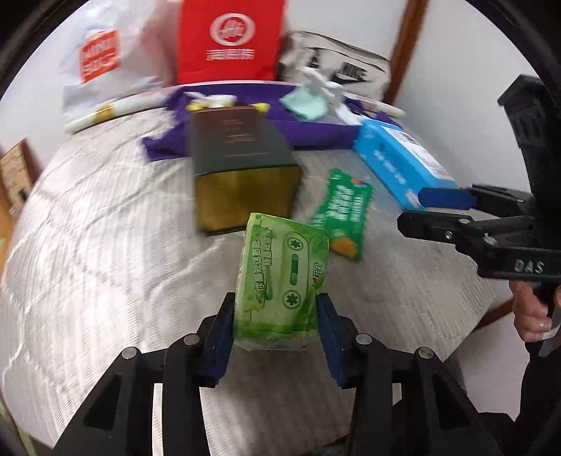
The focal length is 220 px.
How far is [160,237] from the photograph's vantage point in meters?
0.16

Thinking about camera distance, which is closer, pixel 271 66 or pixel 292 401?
pixel 292 401

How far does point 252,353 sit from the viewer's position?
0.12 m

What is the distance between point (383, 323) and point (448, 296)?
10.5 centimetres

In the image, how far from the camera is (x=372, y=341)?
0.242ft

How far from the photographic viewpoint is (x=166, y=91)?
29.0 centimetres

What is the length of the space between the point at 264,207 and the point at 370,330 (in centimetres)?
12.7

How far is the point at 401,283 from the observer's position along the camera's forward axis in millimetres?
175

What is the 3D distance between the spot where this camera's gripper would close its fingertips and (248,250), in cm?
3.8

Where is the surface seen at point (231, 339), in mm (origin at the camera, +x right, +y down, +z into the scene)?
(-22, 45, 93)

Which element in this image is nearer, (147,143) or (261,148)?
(261,148)

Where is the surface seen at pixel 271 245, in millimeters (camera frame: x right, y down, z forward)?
(-3, 1, 117)

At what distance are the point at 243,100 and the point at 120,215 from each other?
30.6 centimetres

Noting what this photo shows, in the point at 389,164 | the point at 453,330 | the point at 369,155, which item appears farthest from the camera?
the point at 369,155

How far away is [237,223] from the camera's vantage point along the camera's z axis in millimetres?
169

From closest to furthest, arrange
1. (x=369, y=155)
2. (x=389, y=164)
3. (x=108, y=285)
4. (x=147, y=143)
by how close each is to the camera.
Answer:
(x=108, y=285)
(x=147, y=143)
(x=389, y=164)
(x=369, y=155)

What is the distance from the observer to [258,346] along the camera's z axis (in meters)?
0.10

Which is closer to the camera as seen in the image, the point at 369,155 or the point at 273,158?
the point at 273,158

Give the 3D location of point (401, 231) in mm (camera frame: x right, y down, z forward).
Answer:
(85, -8, 129)

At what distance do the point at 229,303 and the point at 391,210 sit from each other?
8.59 inches

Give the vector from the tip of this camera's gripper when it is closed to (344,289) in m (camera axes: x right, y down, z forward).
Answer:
(0.054, 0.002, 0.033)

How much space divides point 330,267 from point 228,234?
0.09m

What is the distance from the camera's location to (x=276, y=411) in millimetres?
105

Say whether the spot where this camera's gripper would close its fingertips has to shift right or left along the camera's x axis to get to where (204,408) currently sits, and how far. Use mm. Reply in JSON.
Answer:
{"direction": "left", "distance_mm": 44}

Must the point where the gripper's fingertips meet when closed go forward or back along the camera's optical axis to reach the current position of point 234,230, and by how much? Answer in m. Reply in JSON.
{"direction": "forward", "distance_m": 0.045}

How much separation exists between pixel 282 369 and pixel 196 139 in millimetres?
176

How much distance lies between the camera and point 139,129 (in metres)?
0.26
